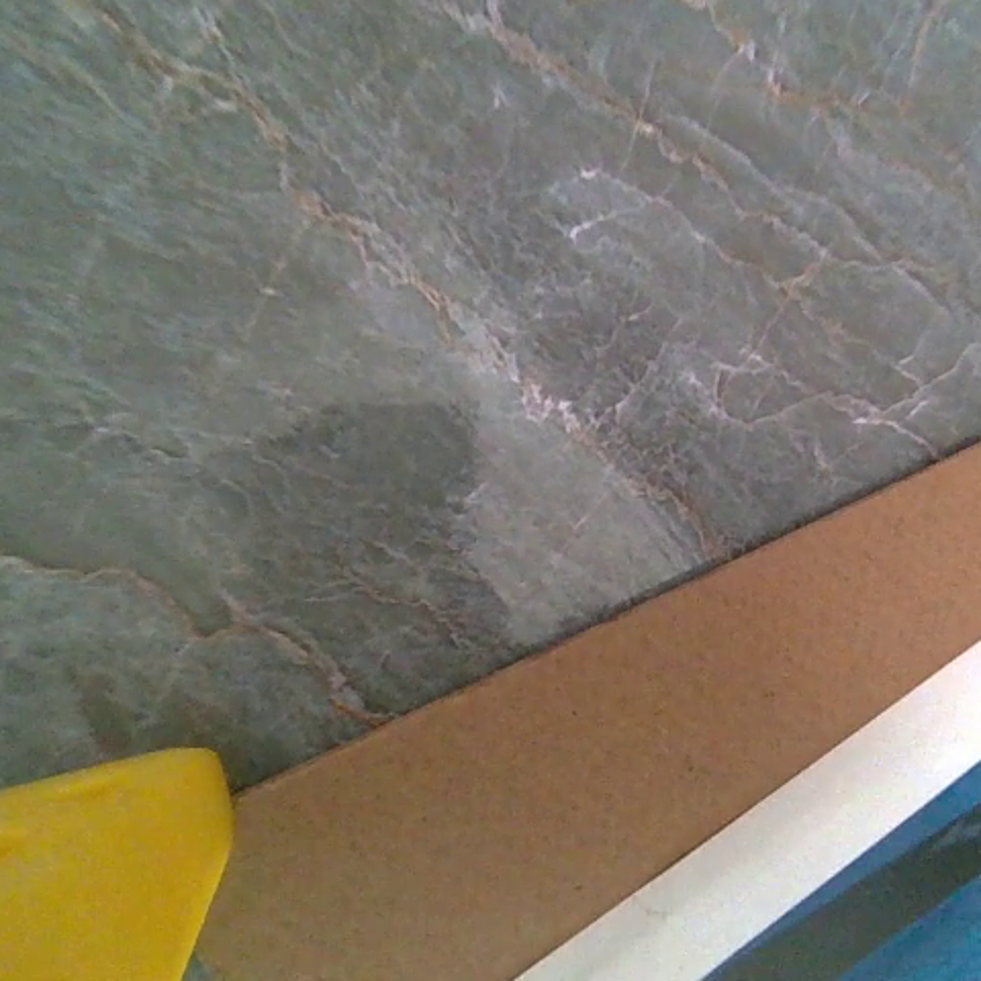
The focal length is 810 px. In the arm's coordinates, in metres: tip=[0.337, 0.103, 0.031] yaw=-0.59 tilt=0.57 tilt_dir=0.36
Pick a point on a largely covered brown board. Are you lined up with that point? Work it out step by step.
Largely covered brown board: pixel (683, 675)
Where the gripper would land: (580, 748)
Gap right in the image ≈ 0.016 m
Gap up in the image ≈ 0.008 m
Image right, in the arm's axes = (cos(yaw), sin(yaw)) = (cos(-0.59), sin(-0.59)) = (0.831, -0.556)
Image up, in the arm's axes = (-sin(yaw), cos(yaw)) = (0.556, 0.831)
Move = gap right × image right + gap up × image up = 0.016 × (0.831, -0.556) + 0.008 × (0.556, 0.831) = (0.018, -0.002) m
New position = tip + move = (0.337, 0.103) + (0.018, -0.002) = (0.355, 0.101) m
Distance to move = √(0.018² + (-0.002)²) = 0.018 m
Lined up (within 0.02 m)? 0.018 < 0.02, so yes
